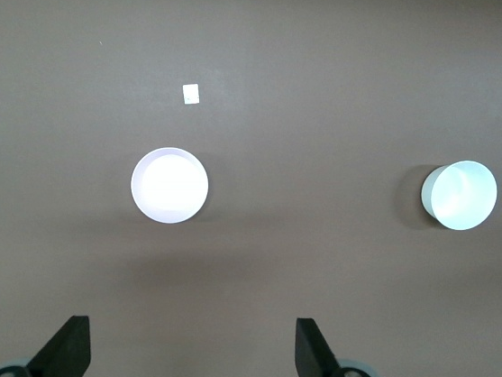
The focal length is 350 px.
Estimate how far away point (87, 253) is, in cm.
59.4
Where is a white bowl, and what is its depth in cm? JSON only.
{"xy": [459, 192], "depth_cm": 63.0}
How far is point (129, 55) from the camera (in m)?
0.56
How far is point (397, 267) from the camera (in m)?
0.64
